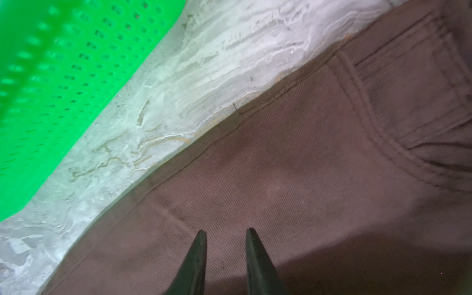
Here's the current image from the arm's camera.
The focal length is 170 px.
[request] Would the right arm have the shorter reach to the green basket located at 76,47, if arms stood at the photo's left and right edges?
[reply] No
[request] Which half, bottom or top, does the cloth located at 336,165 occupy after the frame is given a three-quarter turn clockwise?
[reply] Top
